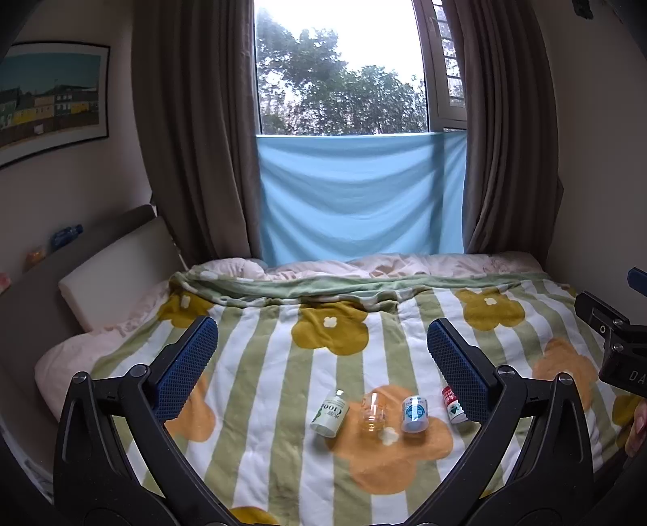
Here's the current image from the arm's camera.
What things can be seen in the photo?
There is a bed with a striped floral cover, a pillow, several small containers, a window with dark curtains and a light blue cloth, a framed picture and a two-jawed gripper.
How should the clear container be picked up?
Grip it gently around its sides.
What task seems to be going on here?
The gripper seems to be about to pick up or tidy the small containers lying on the bed.
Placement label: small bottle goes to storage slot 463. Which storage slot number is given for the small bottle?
The small bottle goes to storage slot 463.
What's the distance from my viewpoint to the bed at pixel (259, 445)? A rough figure will do.
Its depth is about 44 cm.
